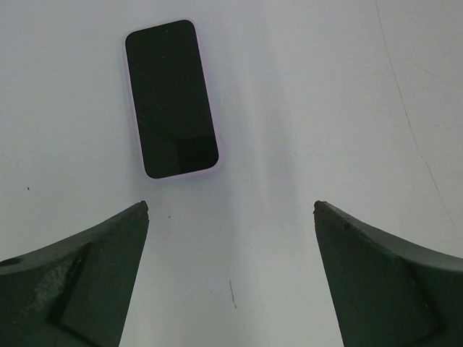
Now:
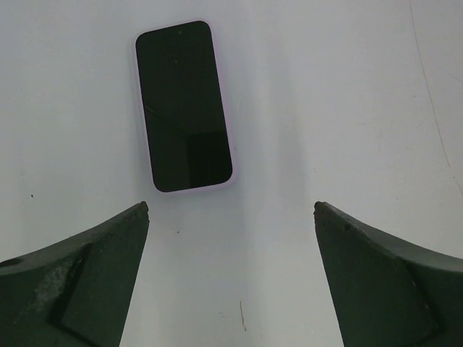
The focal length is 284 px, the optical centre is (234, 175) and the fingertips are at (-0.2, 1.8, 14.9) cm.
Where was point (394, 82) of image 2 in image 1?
[366, 73]
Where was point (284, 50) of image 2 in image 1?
[265, 46]
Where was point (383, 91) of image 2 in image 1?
[356, 81]
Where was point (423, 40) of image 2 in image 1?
[389, 33]
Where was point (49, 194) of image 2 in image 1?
[45, 187]
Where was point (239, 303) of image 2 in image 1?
[228, 281]
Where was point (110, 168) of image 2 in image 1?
[103, 160]
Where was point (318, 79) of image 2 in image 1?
[297, 72]
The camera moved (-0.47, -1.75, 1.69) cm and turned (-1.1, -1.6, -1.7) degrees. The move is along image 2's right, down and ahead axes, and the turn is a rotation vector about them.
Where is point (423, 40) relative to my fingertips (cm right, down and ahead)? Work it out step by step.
In image 1: (389, 33)
Lens distortion: small
Without the rotation = (389, 33) rotated by (1.1, 1.6, 1.7) degrees = (405, 29)
Shift in x = 405 − 423 = -18 px
Pixels from centre = 405 − 234 = 171 px
Depth = (focal length × move right − pixels from centre × move ahead) ÷ shift = (284 × (-0.47) − 171 × 1.69) ÷ (-18) = (-133.48 − 288.99) ÷ (-18) = -422.47 ÷ (-18) = 23.5 cm
Right of the camera ≈ 15.9 cm
Down from the camera ≈ -11.3 cm
From the fingertips = (right, down, depth) − fingertips = (15.9, -11.3, 23.5) − (-0.2, 1.8, 14.9) = (16.1, -13.1, 8.6) cm
Between the fingers? no
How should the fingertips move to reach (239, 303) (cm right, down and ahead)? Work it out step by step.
In image 1: (228, 281)
Lens distortion: small
Without the rotation = (228, 281) rotated by (1.1, 1.6, 1.7) degrees = (233, 275)
Shift in y = 275 − 303 = -28 px
Pixels from centre = 275 − 175 = 100 px
Depth = (focal length × move down − pixels from centre × move ahead) ÷ shift = (284 × (-1.75) − 100 × 1.69) ÷ (-28) = (-497 − 169) ÷ (-28) = -666 ÷ (-28) = 23.8 cm
Right of the camera = (x − centre x) × depth ÷ focal length = (239 − 234) × 23.8 ÷ 284 = 0.4 cm
Down from the camera = (y − centre y) × depth ÷ focal length = (303 − 175) × 23.8 ÷ 284 = 10.7 cm
From the fingertips = (right, down, depth) − fingertips = (0.4, 10.7, 23.8) − (-0.2, 1.8, 14.9) = (0.6, 8.9, 8.9) cm
Between the fingers? no
